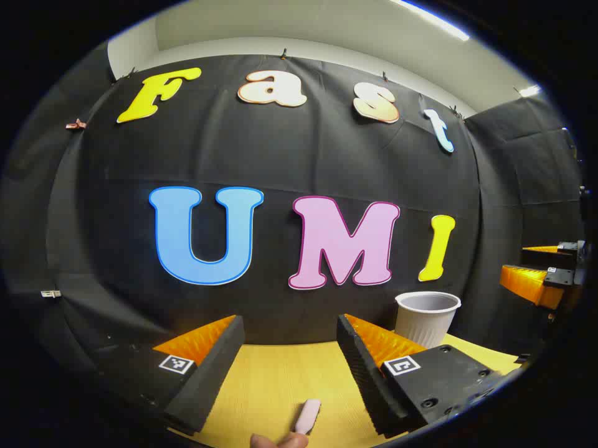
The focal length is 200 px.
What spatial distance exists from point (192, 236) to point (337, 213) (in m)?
0.367

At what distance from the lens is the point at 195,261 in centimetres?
43.2

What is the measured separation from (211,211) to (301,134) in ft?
1.046

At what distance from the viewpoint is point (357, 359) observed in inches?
3.06

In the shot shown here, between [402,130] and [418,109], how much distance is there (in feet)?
0.703

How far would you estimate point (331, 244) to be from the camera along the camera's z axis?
509mm

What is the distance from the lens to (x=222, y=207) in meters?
0.442

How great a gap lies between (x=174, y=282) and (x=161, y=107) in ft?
1.898

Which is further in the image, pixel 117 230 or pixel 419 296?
pixel 419 296

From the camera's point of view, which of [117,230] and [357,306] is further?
[357,306]

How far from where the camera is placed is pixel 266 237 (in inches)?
18.75

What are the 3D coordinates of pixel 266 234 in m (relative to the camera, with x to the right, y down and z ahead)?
(-0.079, 0.028, 0.475)

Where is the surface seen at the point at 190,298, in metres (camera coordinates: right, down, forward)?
(-0.293, 0.230, 0.448)

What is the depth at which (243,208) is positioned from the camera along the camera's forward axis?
0.448 meters

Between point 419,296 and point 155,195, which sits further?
point 419,296

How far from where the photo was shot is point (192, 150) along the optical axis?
411mm

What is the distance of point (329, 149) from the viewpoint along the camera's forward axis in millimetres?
488

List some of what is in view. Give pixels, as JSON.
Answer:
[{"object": "yellow wooden desktop", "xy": [270, 379]}, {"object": "pale pink handle", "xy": [308, 415]}]
